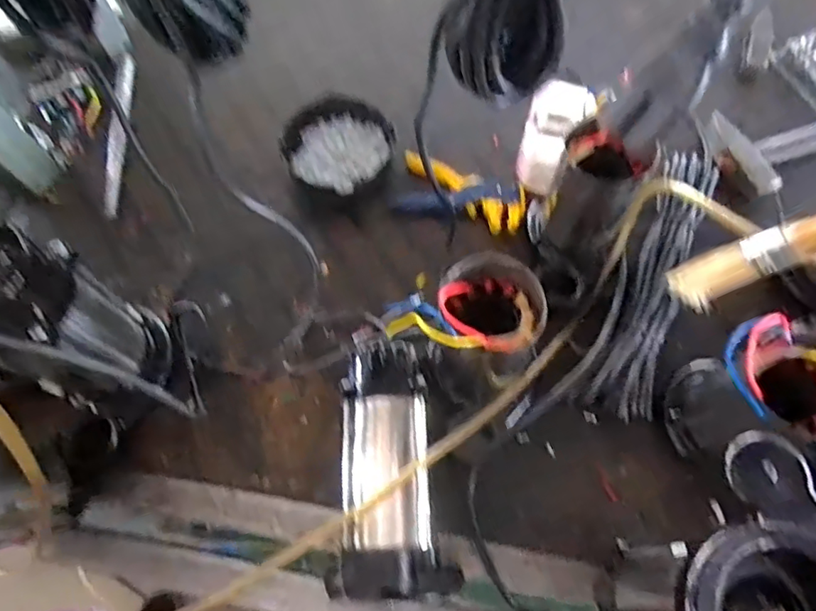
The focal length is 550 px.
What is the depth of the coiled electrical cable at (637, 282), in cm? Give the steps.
Opposite edges: (667, 148), (510, 427)
Physical size ≈ 37.2 cm
Apparent size = √((667 - 510)² + (427 - 148)²) = 320 px
Distance from the camera = focal length · physical size / apparent size = 550 · 37.2 / 320 = 63.9 cm
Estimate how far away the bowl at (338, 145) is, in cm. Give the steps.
Opposite edges: (279, 143), (395, 143)
Physical size ≈ 15.5 cm
Apparent size = 395 - 279 = 116 px
Distance from the camera = focal length · physical size / apparent size = 550 · 15.5 / 116 = 73.5 cm
